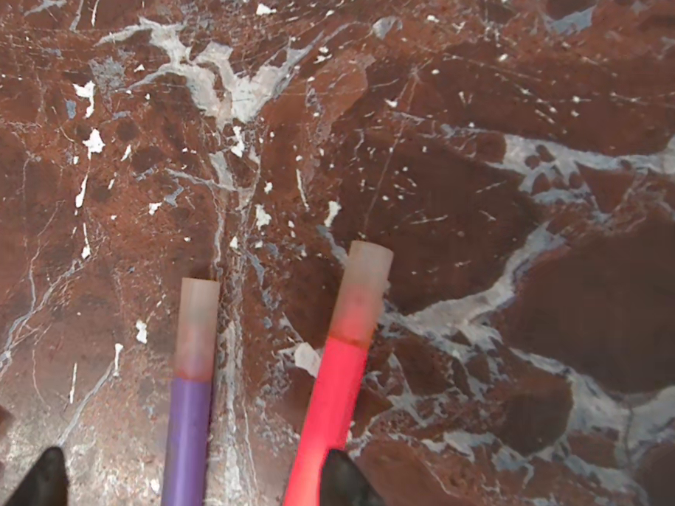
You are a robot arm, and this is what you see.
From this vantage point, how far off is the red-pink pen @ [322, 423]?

0.193 meters.

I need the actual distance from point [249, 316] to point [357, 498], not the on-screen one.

0.125 meters.

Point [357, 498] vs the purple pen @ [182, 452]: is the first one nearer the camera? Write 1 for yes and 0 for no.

1

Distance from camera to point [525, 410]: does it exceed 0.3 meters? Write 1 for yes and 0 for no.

0

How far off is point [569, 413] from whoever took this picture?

0.215 meters.

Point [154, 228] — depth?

0.203 meters.

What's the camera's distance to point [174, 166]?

0.205 meters.

